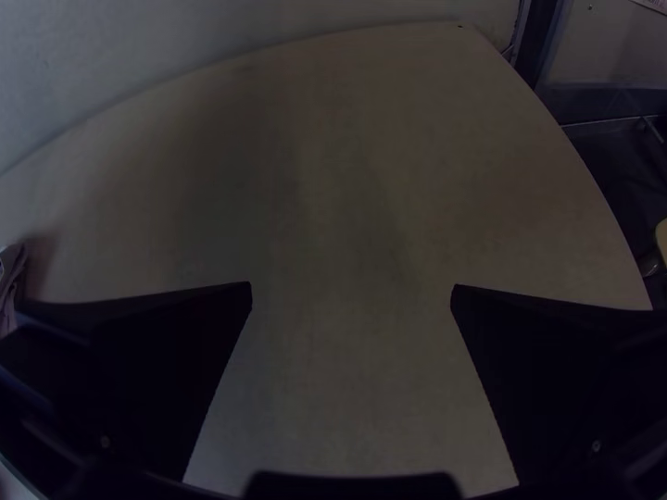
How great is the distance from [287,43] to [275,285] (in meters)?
0.316

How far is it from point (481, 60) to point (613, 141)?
5.539 feet

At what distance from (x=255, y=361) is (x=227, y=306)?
123 millimetres

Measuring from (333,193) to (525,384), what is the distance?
20.3 cm

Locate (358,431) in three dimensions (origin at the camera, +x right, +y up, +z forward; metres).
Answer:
(0.013, -0.115, 0.176)

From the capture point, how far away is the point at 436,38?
0.316 metres

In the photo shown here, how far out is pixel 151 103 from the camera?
1.103 ft

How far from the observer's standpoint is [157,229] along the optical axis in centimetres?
25.3

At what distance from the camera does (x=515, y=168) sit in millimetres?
231

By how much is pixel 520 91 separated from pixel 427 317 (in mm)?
260

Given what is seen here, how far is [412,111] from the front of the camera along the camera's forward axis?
0.882 ft

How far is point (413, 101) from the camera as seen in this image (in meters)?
0.274

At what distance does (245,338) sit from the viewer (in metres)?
0.208

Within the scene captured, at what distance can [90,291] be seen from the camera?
0.238 m

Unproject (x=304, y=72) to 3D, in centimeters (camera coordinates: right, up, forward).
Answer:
(-3.5, 19.4, 31.1)

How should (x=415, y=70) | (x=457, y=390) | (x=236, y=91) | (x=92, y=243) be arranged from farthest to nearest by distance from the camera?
(x=236, y=91) > (x=415, y=70) > (x=92, y=243) > (x=457, y=390)

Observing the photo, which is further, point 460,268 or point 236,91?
point 236,91

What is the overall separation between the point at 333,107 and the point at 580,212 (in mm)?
246

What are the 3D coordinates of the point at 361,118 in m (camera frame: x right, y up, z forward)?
(0.025, 0.120, 0.272)

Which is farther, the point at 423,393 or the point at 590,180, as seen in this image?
the point at 590,180

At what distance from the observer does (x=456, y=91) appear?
0.899 ft

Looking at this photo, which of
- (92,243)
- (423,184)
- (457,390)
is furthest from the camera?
(92,243)

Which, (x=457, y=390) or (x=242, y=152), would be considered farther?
(x=242, y=152)
